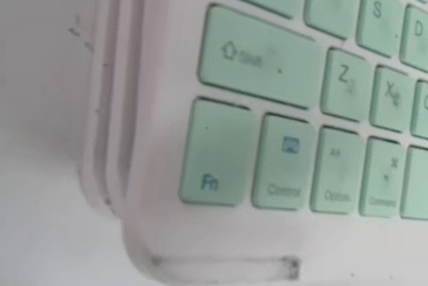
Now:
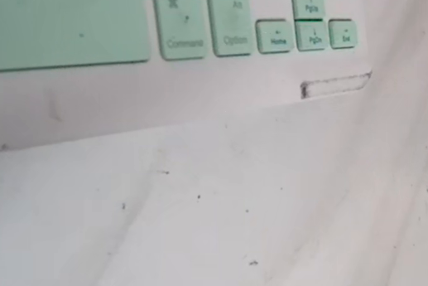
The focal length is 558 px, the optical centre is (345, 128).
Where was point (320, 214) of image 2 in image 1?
out of view
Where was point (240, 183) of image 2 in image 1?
out of view
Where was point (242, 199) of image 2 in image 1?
out of view
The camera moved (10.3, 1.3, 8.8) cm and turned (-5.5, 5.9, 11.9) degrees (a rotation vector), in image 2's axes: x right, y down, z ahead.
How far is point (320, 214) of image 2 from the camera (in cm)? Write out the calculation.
Same point in image 1: out of view, so can't triangulate
Depth ≈ 22.5 cm
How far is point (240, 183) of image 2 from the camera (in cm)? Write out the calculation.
Same point in image 1: out of view, so can't triangulate
Depth ≈ 19.4 cm
